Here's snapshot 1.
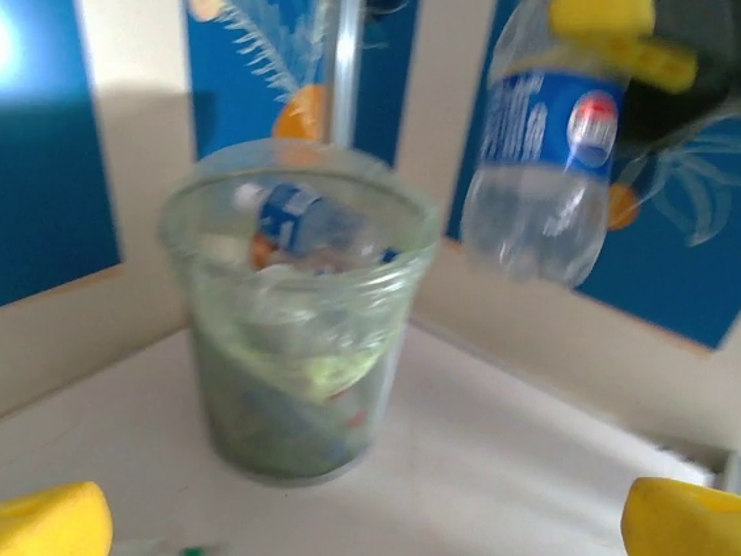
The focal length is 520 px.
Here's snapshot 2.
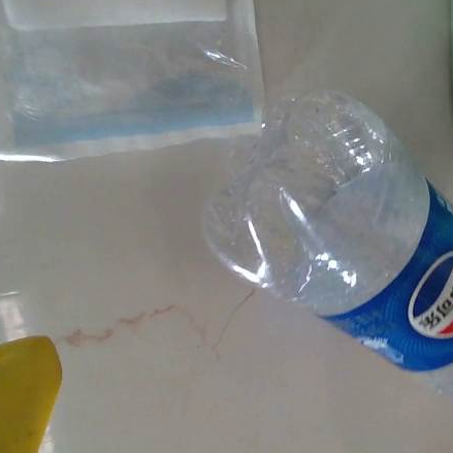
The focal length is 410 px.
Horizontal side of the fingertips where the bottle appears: right
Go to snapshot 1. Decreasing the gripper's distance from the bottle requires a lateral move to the right.
